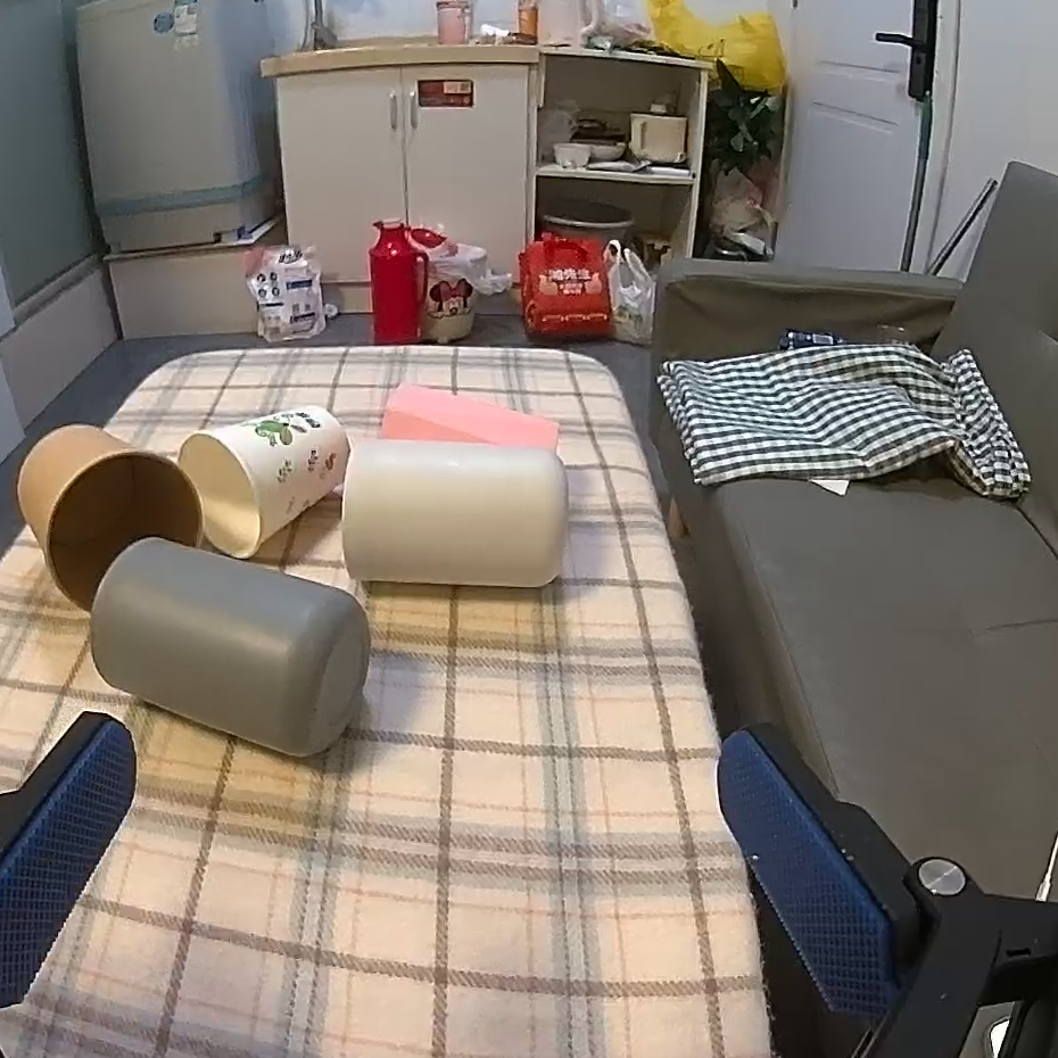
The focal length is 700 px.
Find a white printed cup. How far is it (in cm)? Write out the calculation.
Pixel: (270, 477)
Edges: (251, 419), (288, 525)
Size in the image = sqrt((288 - 251)**2 + (525 - 419)**2) = 112 px
True size ~ 6.0 cm
Depth = focal length * true size / size in the image = 700 * 6.0 / 112 = 37.5 cm
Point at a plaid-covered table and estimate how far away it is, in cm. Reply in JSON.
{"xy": [386, 893], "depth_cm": 22.7}
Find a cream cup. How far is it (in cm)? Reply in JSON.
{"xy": [453, 518], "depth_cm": 31.5}
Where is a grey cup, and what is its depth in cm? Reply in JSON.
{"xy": [232, 649], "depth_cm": 24.2}
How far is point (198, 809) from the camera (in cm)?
25.4
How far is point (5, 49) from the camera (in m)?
1.22
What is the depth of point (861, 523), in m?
0.70
